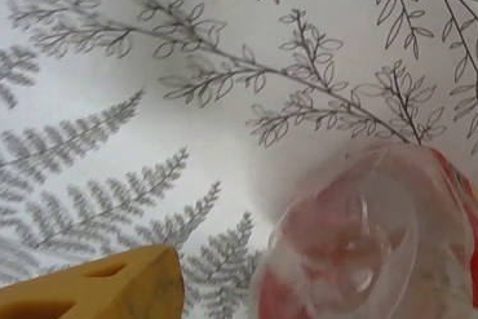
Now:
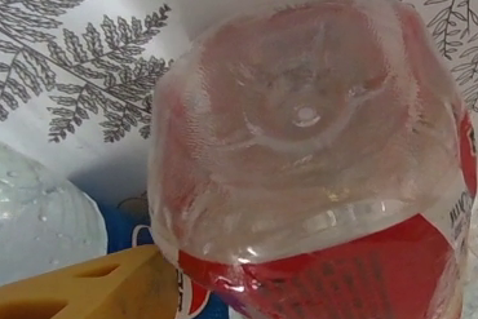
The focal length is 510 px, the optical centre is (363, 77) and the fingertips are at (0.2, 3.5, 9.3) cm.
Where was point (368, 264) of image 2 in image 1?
out of view
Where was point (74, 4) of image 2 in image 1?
[185, 238]
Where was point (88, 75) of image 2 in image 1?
[219, 281]
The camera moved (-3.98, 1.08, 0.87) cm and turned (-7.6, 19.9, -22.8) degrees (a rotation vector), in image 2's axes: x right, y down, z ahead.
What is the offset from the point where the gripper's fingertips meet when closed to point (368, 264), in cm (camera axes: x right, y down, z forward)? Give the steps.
In image 1: out of view, so can't triangulate
Estimated depth ≈ 8.1 cm
Right of the camera = (x - centre x) * depth / focal length = (368 - 363) * 8.1 / 510 = 0.1 cm
Down from the camera = (y - centre y) * depth / focal length = (264 - 77) * 8.1 / 510 = 3.0 cm
From the fingertips = (right, down, depth) - fingertips = (0.1, 3.0, 8.1) - (0.2, 3.5, 9.3) = (-0.1, -0.5, -1.2) cm
Between the fingers? yes
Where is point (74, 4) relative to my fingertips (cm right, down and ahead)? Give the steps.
In image 1: (185, 238)
Lens distortion: small
Without the rotation = (185, 238) rotated by (7.6, -19.9, 22.8) degrees = (-89, 59)
Disparity in x = -89 - 74 = -163 px
Pixels from centre = -89 - 363 = -452 px
Depth = (focal length * move right - pixels from centre * move ahead) / disparity = (510 * (-3.98) - (-452) * 0.87) / (-163) = (-2029.8 - (-393.24)) / (-163) = -1636.56 / (-163) = 10.0 cm
Right of the camera = (x - centre x) * depth / focal length = (74 - 363) * 10.0 / 510 = -5.7 cm
Down from the camera = (y - centre y) * depth / focal length = (4 - 77) * 10.0 / 510 = -1.4 cm
From the fingertips = (right, down, depth) - fingertips = (-5.7, -1.4, 10.0) - (0.2, 3.5, 9.3) = (-5.9, -4.9, 0.7) cm
Between the fingers? no
